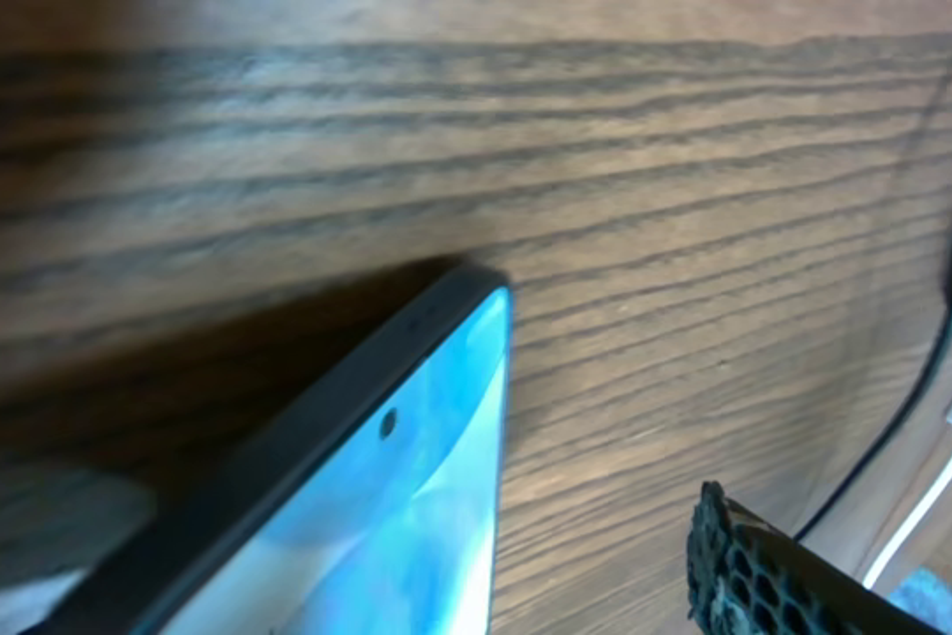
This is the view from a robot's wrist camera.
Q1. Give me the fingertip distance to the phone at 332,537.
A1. about 36 millimetres

